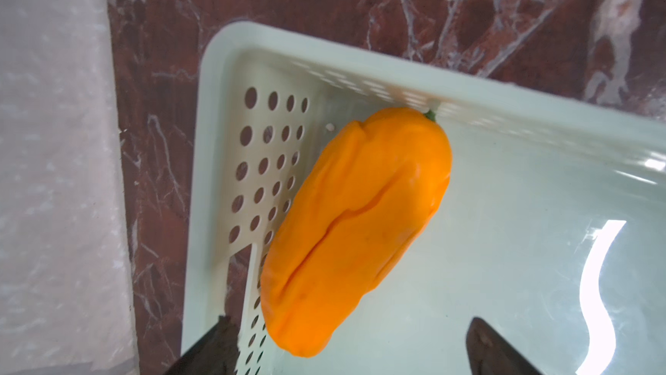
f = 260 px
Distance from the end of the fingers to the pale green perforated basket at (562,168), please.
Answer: 5.2 inches
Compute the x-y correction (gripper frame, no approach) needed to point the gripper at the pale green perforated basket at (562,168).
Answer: 4.4 inches to the right, 1.3 inches up
